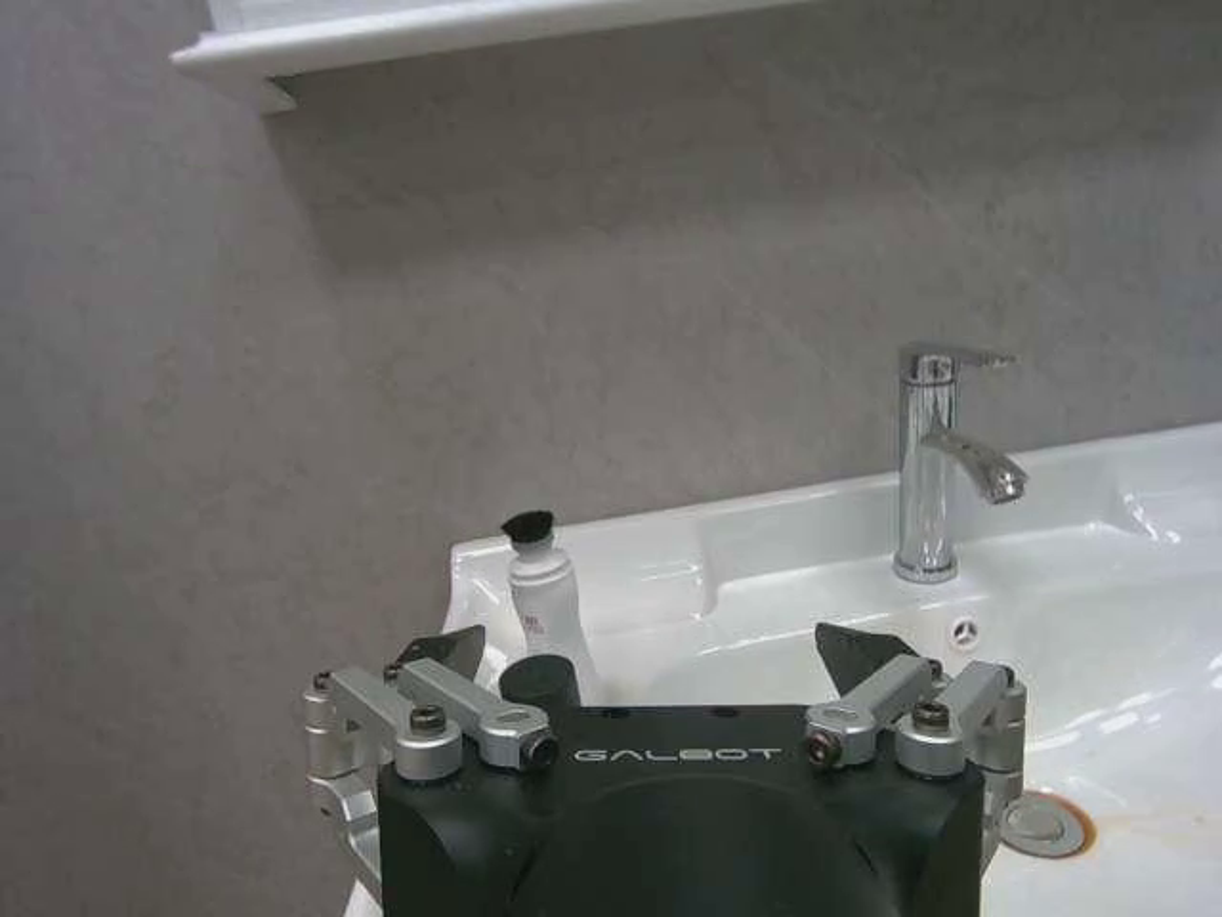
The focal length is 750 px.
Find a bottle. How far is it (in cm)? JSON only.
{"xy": [541, 572], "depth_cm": 44.2}
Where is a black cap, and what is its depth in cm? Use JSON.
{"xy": [527, 526], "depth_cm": 45.0}
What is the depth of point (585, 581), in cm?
63.3
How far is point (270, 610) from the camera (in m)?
0.67
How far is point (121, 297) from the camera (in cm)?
59.7
